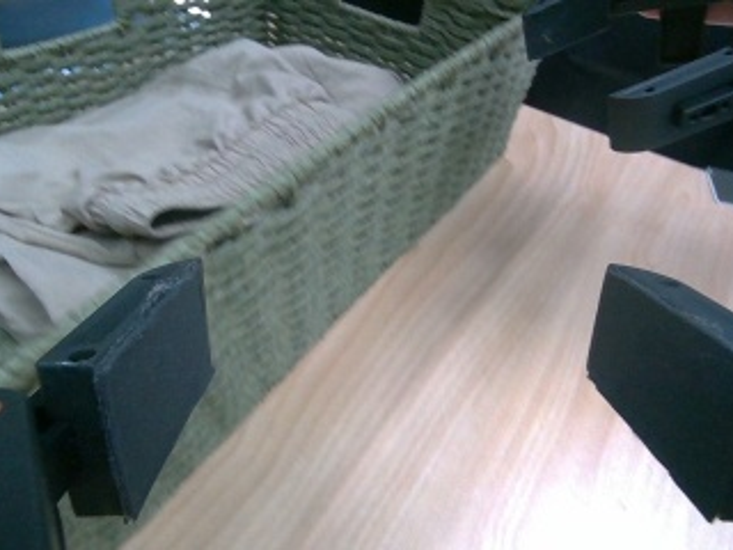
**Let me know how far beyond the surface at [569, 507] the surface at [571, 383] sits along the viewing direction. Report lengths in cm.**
4.2 cm

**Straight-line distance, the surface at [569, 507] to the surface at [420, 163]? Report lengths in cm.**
17.3 cm

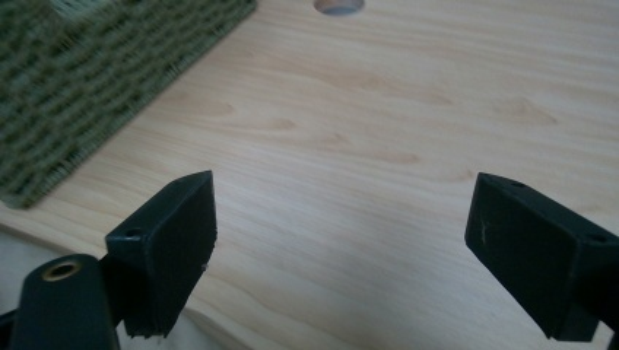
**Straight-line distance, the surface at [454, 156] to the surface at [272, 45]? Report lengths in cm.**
17.0 cm

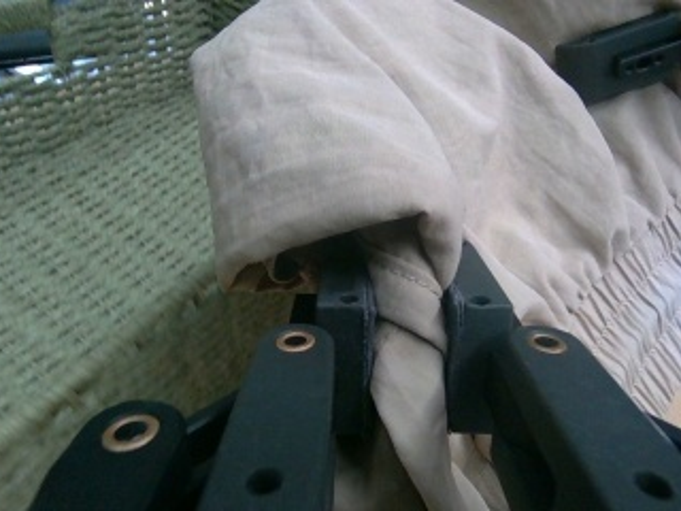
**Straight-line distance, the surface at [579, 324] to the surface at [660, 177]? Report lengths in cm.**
8.0 cm

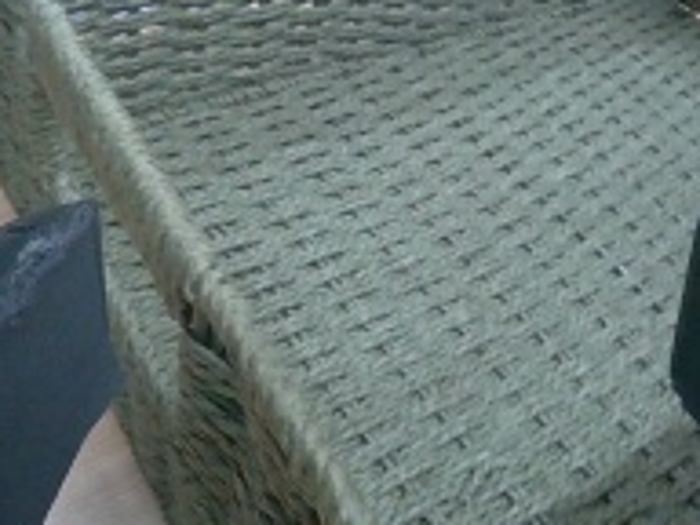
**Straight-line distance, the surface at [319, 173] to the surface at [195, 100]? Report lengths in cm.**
6.4 cm

